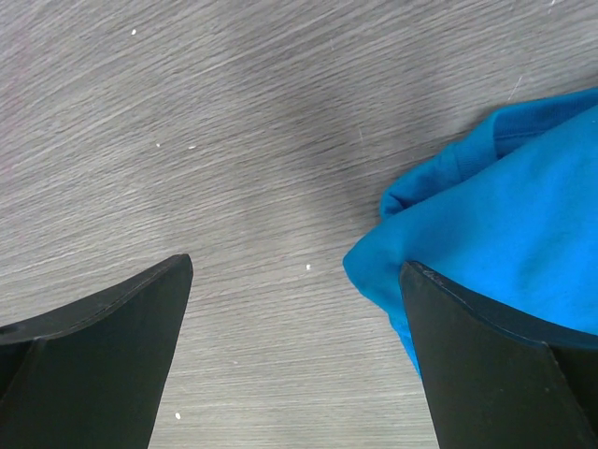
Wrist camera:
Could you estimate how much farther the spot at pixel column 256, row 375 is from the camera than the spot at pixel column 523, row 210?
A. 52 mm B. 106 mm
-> B.
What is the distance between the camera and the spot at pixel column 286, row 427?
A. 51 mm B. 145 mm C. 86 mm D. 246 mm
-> D.
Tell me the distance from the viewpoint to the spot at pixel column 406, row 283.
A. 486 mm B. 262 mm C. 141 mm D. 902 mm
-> C.
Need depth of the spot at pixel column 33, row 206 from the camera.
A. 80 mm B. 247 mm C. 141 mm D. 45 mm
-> B.
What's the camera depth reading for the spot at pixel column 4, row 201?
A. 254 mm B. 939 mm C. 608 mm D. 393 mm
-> A.
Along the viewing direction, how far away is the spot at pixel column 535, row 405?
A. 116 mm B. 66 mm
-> B.
